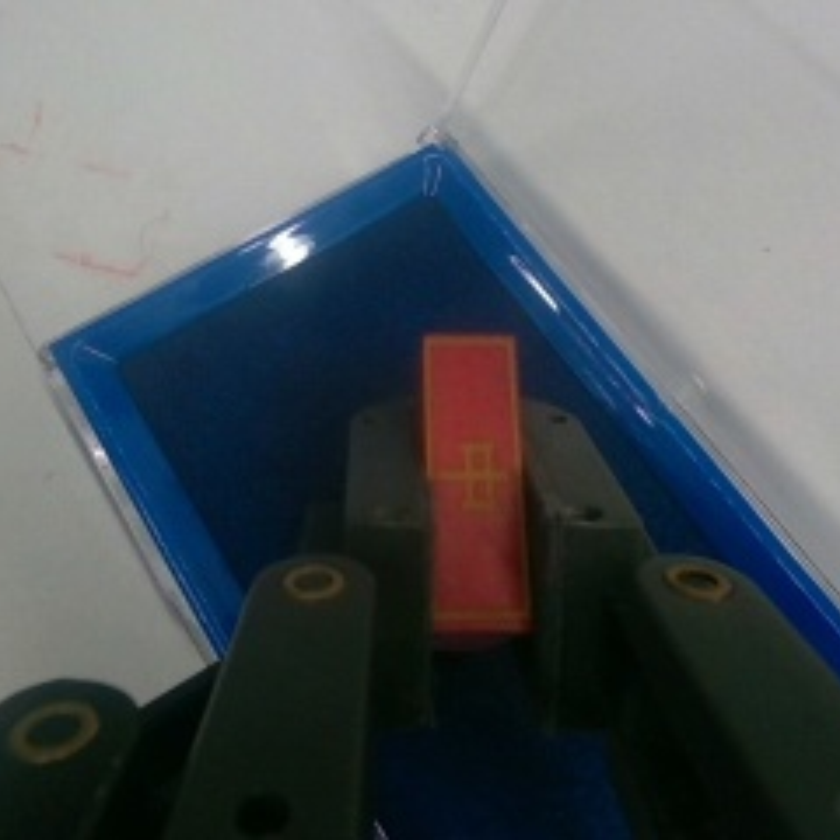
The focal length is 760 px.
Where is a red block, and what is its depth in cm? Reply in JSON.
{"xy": [470, 397], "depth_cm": 9.2}
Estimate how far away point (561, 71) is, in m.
0.173
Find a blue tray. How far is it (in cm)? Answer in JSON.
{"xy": [218, 376], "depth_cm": 12.9}
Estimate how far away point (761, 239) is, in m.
0.158
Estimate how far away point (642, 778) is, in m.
0.069
